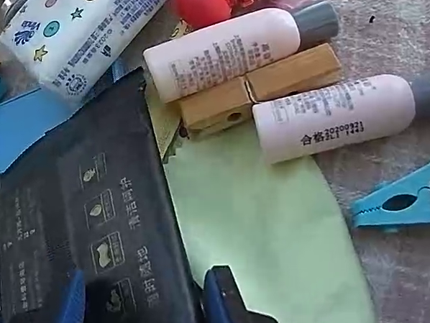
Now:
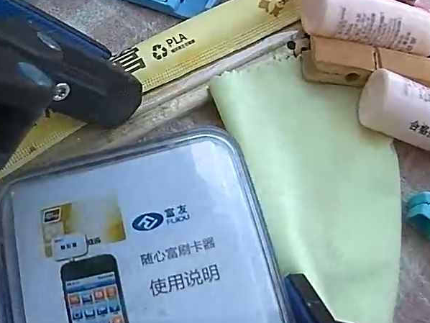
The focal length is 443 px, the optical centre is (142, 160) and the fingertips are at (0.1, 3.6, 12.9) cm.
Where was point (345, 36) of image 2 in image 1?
[193, 88]
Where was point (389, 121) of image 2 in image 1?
[282, 151]
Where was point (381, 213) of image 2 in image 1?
[324, 240]
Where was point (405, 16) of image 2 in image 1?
[242, 29]
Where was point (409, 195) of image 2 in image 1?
[349, 202]
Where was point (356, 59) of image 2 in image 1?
[229, 99]
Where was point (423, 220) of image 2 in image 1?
[367, 226]
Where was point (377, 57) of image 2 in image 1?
[249, 85]
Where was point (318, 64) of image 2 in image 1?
[196, 126]
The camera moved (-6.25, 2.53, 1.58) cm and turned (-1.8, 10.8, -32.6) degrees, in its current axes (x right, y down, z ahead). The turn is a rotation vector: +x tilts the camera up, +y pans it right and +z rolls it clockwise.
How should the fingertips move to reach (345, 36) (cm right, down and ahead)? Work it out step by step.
In image 1: (193, 88)
Lens distortion: too large to triangulate
Estimated depth ≈ 13.4 cm
Right of the camera ≈ 6.8 cm
Down from the camera ≈ -4.2 cm
From the fingertips = (right, down, depth) - fingertips = (6.8, -4.2, 13.4) - (0.1, 3.6, 12.9) = (6.7, -7.8, 0.5) cm
Between the fingers? no
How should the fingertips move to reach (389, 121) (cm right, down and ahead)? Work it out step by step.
In image 1: (282, 151)
Lens distortion: too large to triangulate
Estimated depth ≈ 12.4 cm
Right of the camera ≈ 7.8 cm
Down from the camera ≈ -1.2 cm
From the fingertips = (right, down, depth) - fingertips = (7.8, -1.2, 12.4) - (0.1, 3.6, 12.9) = (7.7, -4.8, -0.5) cm
Between the fingers? no
